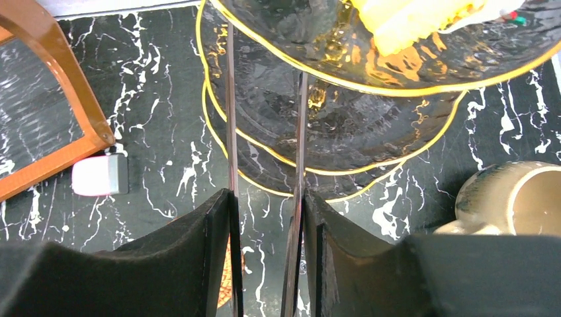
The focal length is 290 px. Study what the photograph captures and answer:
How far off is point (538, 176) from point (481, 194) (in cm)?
5.3

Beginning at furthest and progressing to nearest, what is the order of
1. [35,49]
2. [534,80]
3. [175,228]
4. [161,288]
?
[534,80] → [35,49] → [175,228] → [161,288]

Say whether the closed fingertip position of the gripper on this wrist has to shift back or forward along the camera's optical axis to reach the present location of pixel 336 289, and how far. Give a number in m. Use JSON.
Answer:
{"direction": "back", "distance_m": 0.082}

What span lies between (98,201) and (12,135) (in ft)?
0.430

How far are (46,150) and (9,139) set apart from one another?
0.046m

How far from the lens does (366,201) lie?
12.85 inches

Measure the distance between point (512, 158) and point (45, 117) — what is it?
1.809 feet

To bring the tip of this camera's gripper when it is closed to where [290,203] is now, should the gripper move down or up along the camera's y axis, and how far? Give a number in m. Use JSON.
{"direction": "down", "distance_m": 0.030}

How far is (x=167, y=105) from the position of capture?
0.339m

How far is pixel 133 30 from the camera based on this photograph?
352 millimetres

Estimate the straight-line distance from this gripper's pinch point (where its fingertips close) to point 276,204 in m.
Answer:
0.179

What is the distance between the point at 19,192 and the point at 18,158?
4.0cm

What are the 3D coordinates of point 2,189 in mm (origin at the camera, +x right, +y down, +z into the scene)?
(-296, 30, 301)

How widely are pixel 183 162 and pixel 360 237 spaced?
11.19 inches

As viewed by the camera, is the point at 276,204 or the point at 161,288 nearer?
the point at 161,288

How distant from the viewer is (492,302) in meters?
0.030

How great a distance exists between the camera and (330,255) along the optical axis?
2.92 inches

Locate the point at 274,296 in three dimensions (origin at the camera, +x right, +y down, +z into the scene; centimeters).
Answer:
(-0.7, 14.8, 31.3)

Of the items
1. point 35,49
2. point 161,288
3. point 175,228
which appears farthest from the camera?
point 35,49

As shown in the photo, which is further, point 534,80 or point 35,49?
point 534,80

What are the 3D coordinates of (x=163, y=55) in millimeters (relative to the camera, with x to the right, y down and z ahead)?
(-143, -129, 347)

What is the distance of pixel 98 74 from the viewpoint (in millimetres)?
344

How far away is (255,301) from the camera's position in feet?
1.023

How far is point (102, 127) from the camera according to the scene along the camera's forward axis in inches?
12.51

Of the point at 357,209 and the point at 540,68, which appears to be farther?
the point at 540,68

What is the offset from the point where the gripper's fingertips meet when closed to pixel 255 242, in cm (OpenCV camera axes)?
(-2.1, 7.2, 17.0)

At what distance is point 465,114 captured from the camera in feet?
1.116
